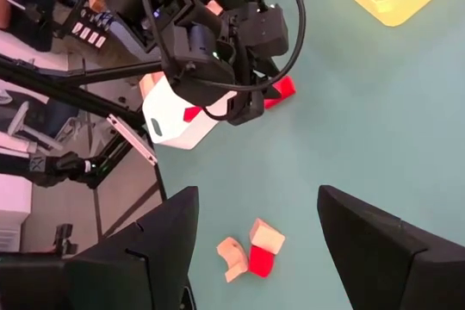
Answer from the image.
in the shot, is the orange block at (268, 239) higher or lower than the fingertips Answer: lower
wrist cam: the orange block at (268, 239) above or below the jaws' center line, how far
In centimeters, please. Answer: down 20.6 centimetres
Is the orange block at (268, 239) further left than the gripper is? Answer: nope
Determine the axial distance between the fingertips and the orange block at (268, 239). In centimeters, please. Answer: 24.1 centimetres
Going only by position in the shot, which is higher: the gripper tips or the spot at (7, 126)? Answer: the spot at (7, 126)
